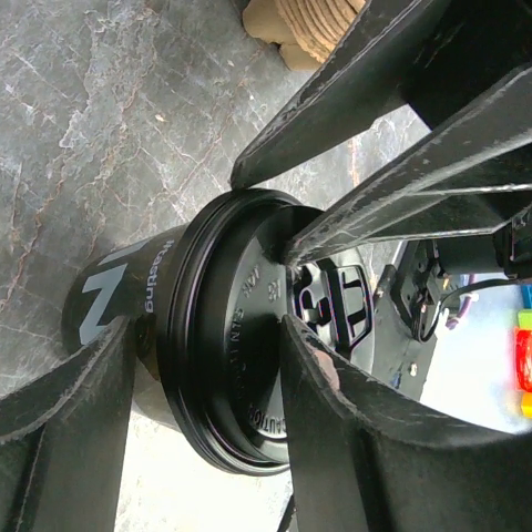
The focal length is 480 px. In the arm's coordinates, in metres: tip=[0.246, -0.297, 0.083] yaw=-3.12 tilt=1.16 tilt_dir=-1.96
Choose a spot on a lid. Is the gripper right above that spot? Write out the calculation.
Lid: pixel (233, 277)
Spot straight below the gripper: (205, 327)
Gap right in the image ≈ -0.010 m, ignoring height (the point only appears right of the landing spot because of the viewpoint)
Gap up in the image ≈ 0.013 m
Image right, in the arm's axes = (cos(yaw), sin(yaw)) = (cos(-3.12), sin(-3.12)) = (-1.000, -0.022)
Image up, in the arm's axes = (-sin(yaw), cos(yaw)) = (0.022, -1.000)
Move = gap right * image right + gap up * image up = -0.010 * (-1.000, -0.022) + 0.013 * (0.022, -1.000) = (0.010, -0.013) m
New position = tip + move = (0.246, -0.297) + (0.010, -0.013) = (0.256, -0.310) m
Distance to move = sqrt(0.010^2 + (-0.013)^2) = 0.016 m
Lined up (within 0.02 m)? 0.016 < 0.02, so yes
